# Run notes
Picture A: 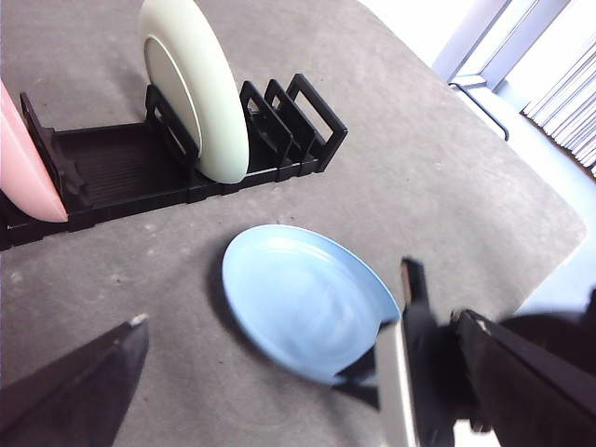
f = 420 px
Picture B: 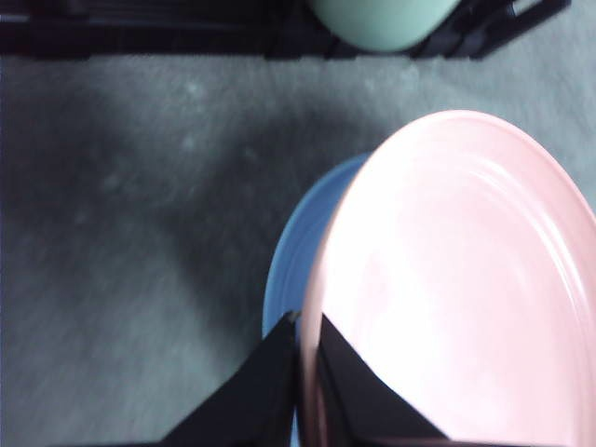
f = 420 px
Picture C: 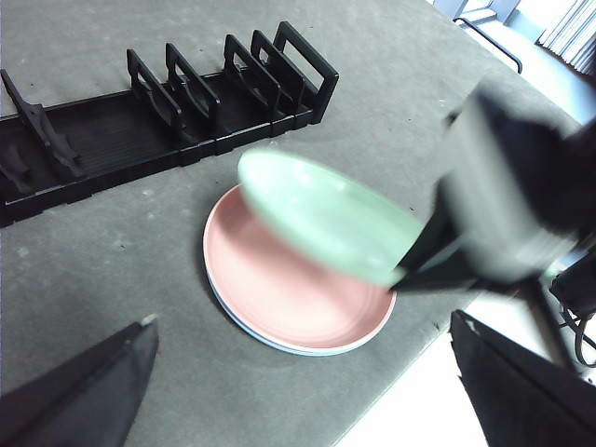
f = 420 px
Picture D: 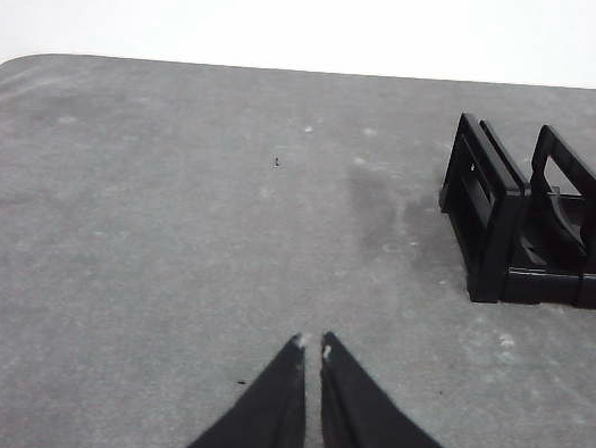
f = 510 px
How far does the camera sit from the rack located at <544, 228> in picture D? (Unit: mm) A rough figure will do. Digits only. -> 373
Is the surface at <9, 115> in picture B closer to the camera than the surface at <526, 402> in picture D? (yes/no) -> yes
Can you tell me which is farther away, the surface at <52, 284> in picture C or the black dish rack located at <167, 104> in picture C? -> black dish rack located at <167, 104> in picture C
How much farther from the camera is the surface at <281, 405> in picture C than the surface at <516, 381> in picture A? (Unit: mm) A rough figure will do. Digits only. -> 268
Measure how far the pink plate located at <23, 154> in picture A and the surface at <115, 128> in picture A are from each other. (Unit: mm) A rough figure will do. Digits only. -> 219
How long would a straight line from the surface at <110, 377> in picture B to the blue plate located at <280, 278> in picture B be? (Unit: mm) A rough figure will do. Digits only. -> 87
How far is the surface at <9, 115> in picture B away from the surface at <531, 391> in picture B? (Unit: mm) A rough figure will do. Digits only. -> 257
